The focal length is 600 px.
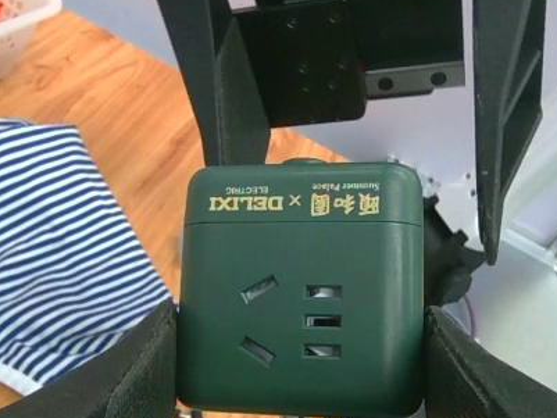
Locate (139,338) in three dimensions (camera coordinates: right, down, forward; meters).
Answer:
(-0.026, 0.024, 0.114)

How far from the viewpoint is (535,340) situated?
723 millimetres

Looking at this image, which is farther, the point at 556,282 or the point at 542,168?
the point at 556,282

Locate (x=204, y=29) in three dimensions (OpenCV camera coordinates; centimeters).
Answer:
(-2.2, -5.4, 18.4)

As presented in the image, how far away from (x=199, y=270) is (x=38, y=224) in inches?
17.02

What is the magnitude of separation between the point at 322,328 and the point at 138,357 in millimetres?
41

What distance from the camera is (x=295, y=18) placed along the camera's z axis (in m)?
0.206

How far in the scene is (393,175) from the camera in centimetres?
13.0

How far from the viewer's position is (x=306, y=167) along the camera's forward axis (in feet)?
0.442

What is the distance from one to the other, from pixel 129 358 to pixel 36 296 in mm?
416

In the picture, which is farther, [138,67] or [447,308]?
[138,67]

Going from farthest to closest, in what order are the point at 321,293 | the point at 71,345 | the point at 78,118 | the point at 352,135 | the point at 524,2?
the point at 352,135 > the point at 78,118 > the point at 71,345 > the point at 524,2 > the point at 321,293

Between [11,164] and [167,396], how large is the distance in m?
0.477

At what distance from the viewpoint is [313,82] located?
225 mm

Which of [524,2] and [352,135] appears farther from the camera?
[352,135]

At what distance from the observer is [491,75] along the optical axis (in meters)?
0.162

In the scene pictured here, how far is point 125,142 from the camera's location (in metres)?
0.691

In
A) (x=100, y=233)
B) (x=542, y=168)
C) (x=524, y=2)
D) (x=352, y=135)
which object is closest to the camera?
(x=524, y=2)

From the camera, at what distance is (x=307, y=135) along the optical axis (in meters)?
0.889

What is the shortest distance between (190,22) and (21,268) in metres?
0.380

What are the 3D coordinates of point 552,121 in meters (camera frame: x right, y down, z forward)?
(0.233, -0.075, 0.502)

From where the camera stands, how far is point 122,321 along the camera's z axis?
19.50 inches

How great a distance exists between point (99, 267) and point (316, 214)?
43.6 cm
